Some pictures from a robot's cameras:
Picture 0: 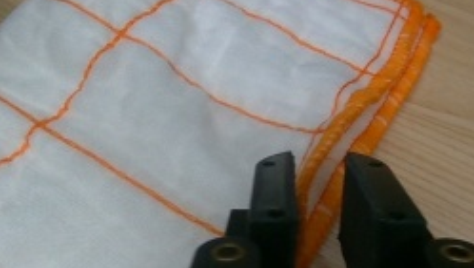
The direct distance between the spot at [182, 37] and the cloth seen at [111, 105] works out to 0.043 m.
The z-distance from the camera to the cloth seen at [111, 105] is 0.158 m.
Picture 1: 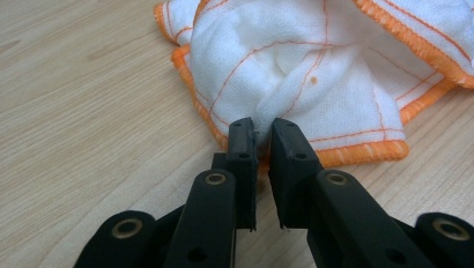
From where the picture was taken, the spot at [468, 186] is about 0.109 m away.
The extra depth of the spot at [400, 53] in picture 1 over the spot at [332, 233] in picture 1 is 0.044 m.
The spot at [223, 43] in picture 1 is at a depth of 0.101 m.
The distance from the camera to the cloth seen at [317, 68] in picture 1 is 0.094 m.
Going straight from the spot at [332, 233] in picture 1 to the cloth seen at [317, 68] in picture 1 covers 0.059 m.
